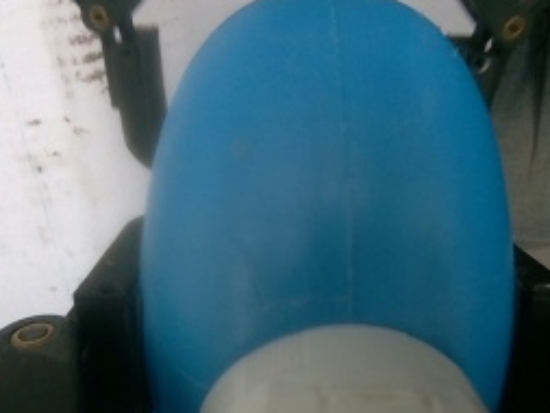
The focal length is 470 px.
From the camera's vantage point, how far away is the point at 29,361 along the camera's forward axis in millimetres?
63

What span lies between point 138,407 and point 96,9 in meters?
0.105

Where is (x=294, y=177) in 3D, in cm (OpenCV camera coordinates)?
(0.3, -0.4, 7.1)

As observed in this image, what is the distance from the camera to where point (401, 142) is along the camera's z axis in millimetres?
73

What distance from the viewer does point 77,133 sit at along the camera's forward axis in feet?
1.006

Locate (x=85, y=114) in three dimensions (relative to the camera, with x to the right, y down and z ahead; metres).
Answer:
(-0.123, -0.060, 0.302)

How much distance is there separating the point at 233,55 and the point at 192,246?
0.032 metres

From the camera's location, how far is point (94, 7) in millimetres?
129

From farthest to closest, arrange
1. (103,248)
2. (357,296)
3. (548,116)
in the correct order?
(548,116)
(103,248)
(357,296)

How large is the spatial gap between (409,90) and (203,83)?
33mm

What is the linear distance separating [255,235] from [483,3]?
98 mm

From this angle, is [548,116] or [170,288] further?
[548,116]

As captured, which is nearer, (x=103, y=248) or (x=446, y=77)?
(x=446, y=77)

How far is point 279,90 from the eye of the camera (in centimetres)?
7.4

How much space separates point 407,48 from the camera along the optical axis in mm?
78

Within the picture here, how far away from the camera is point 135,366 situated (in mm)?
77

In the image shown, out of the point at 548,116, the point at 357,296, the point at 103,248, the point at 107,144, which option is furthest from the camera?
the point at 548,116

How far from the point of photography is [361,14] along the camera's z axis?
79 mm

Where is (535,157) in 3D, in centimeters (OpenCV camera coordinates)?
(22.9, -4.3, 42.2)

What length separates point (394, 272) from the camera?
2.76 inches

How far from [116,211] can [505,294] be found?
0.954 feet

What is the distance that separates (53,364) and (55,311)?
332 mm
